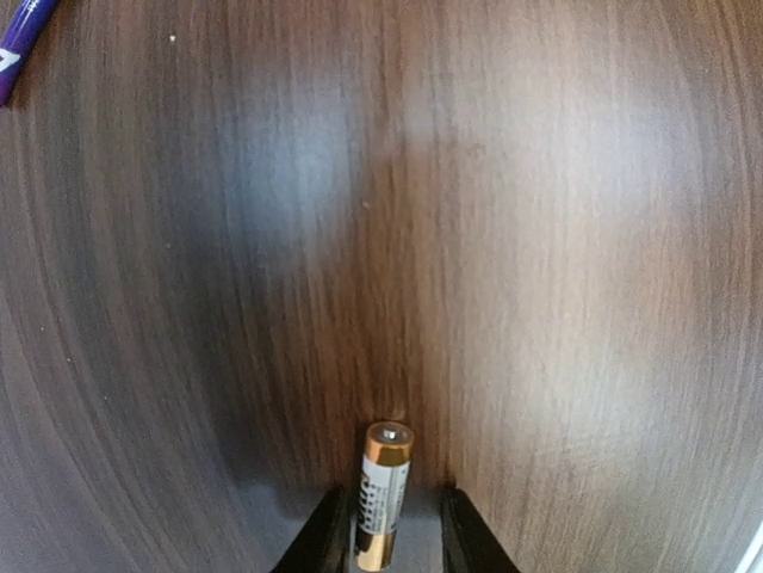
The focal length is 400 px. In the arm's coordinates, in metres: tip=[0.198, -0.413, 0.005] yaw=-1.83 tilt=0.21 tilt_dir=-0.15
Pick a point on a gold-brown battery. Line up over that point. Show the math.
Gold-brown battery: pixel (384, 494)
Going straight down, the gripper lands at: (396, 506)
Offset right in the image: about -0.002 m
Offset up in the image: about 0.011 m
Image right, in the arm's axes = (cos(yaw), sin(yaw)) = (cos(-1.83), sin(-1.83)) = (-0.256, -0.967)
Image up, in the arm's axes = (-sin(yaw), cos(yaw)) = (0.967, -0.256)
Move = offset right * image right + offset up * image up = -0.002 * (-0.256, -0.967) + 0.011 * (0.967, -0.256) = (0.011, -0.001) m
Target = tip + move = (0.198, -0.413) + (0.011, -0.001) = (0.209, -0.414) m
Distance to move = sqrt(0.011^2 + (-0.001)^2) = 0.011 m
Already lined up (within 0.02 m)? 0.011 < 0.02, so yes
